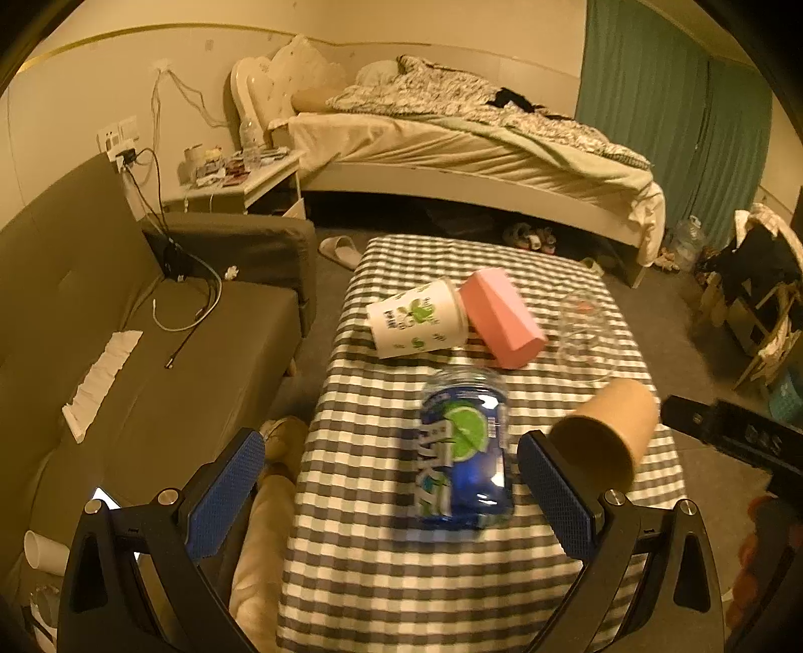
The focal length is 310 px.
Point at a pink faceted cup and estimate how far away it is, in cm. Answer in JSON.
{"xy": [502, 317], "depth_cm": 28.4}
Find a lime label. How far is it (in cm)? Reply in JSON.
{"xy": [464, 452], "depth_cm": 18.0}
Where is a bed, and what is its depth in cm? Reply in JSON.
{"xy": [452, 141], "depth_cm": 106.3}
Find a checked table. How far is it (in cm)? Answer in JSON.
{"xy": [382, 578], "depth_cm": 17.4}
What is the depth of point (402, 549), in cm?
19.0
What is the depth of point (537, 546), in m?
0.186
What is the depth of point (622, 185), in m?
0.952
